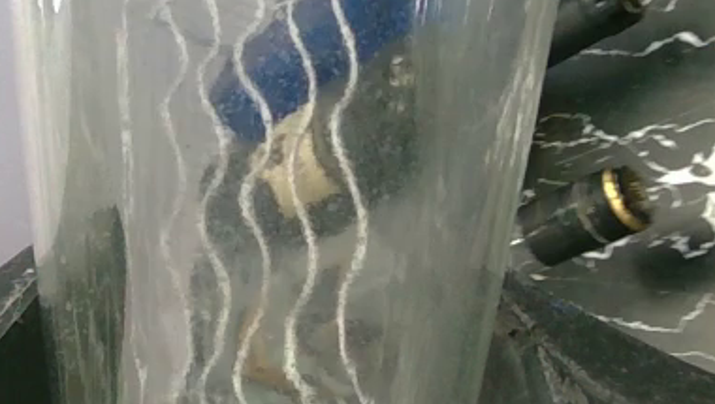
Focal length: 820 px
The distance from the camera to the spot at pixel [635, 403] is seventy-four millimetres.
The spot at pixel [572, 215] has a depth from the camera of three hundred forty-one millimetres.
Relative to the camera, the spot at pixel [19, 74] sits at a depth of six hundred eleven millimetres.
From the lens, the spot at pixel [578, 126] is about four hundred twenty-two millimetres away.
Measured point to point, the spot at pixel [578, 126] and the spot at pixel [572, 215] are ninety-five millimetres apart.
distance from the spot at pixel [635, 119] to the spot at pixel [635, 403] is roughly three hundred forty-six millimetres
